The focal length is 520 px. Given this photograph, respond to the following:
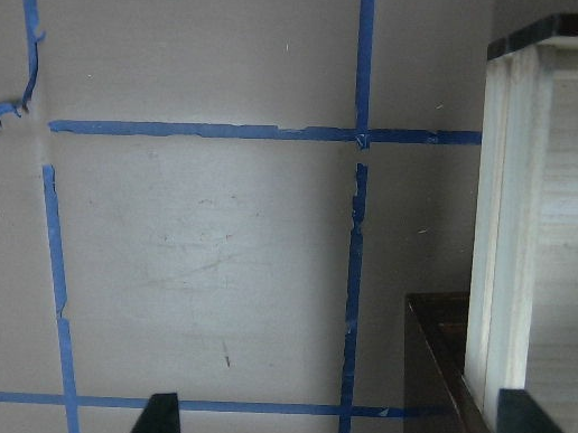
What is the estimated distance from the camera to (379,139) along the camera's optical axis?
15.35 inches

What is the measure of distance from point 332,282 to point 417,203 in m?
0.093

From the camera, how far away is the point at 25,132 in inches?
15.69

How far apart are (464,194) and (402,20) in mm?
136

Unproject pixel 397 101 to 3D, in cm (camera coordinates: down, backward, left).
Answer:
(-8.5, -38.2, -8.0)

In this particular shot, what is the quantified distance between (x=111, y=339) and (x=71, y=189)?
131mm

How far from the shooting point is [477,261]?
0.284 m

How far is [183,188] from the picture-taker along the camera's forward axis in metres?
0.405

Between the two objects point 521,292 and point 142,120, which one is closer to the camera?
point 521,292

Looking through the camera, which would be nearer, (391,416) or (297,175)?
(297,175)

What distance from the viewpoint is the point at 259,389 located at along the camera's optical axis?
0.448 meters

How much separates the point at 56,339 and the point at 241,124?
0.243 meters

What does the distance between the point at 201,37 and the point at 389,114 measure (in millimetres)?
148

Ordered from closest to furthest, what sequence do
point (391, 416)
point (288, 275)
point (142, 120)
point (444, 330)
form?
point (444, 330)
point (142, 120)
point (288, 275)
point (391, 416)

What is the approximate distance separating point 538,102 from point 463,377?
16.0 centimetres

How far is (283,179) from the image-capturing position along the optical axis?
400mm

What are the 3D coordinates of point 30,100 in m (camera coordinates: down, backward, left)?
(-0.087, -0.392, 0.194)

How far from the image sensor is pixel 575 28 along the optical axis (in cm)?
19.9

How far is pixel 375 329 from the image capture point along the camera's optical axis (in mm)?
429

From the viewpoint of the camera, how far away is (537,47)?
8.65 inches

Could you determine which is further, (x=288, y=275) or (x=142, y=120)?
(x=288, y=275)

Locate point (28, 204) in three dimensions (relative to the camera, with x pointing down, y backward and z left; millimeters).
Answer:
(-10, -413, 206)

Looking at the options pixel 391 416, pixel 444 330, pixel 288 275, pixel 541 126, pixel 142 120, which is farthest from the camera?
pixel 391 416
